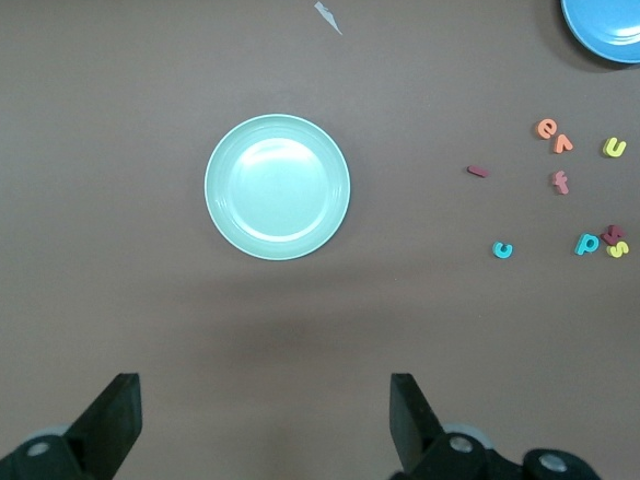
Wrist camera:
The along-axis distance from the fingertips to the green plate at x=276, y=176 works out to 17.2 in.
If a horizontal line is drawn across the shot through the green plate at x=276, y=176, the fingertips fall below it.
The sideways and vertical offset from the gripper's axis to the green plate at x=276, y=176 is 0.6 in left and 3.5 in up.
